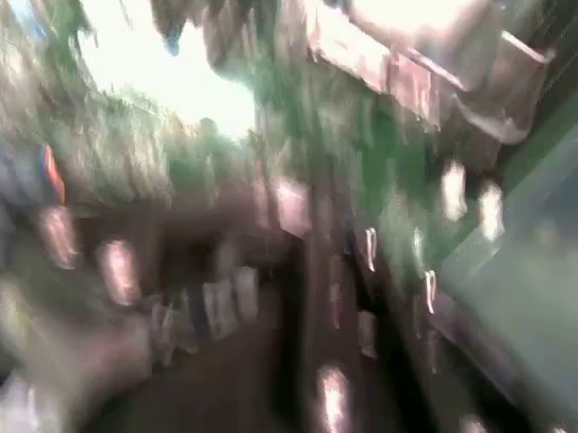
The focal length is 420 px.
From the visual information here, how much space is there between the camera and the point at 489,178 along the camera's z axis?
185 mm

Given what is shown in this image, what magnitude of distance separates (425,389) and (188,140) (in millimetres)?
145

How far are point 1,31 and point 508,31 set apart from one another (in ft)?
0.633

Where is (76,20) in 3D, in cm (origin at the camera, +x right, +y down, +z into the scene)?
(-8.1, -7.5, 16.0)

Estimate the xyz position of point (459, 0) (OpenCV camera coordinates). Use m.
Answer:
(0.059, -0.075, 0.146)

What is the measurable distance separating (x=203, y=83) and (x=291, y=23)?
0.137 feet

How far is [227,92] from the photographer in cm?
17.3

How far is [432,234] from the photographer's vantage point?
0.207 m

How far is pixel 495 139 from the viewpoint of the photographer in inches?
7.02

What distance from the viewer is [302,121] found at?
179 millimetres

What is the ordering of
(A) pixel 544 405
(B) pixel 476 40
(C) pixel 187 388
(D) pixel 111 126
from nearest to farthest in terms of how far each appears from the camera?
1. (C) pixel 187 388
2. (A) pixel 544 405
3. (B) pixel 476 40
4. (D) pixel 111 126

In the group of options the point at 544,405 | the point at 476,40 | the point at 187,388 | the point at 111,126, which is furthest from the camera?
the point at 111,126

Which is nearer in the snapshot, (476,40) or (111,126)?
(476,40)

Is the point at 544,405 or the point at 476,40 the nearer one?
the point at 544,405

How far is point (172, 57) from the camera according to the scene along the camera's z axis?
0.166 m

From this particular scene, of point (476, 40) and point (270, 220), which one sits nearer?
point (270, 220)

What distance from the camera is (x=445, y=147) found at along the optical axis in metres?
0.180

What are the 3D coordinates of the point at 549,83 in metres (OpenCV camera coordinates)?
(0.103, -0.052, 0.166)

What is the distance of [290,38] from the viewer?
0.527 feet

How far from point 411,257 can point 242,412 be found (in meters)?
0.169

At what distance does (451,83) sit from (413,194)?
0.170ft

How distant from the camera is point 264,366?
71 mm

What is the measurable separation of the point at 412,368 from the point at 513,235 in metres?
0.134
